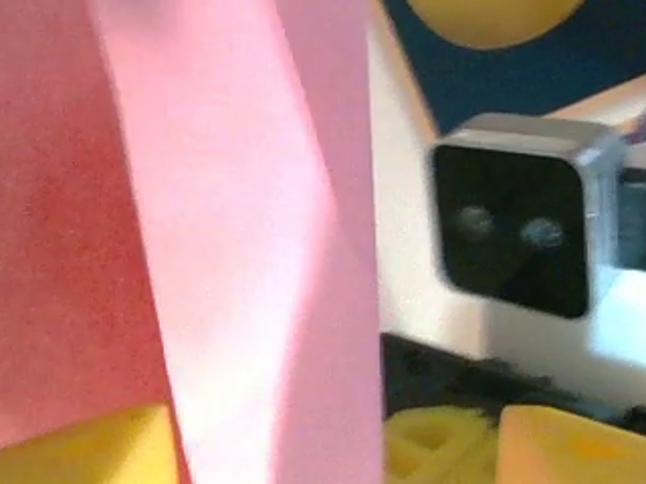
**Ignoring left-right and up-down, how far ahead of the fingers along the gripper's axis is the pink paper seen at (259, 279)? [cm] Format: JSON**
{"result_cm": 1.9}

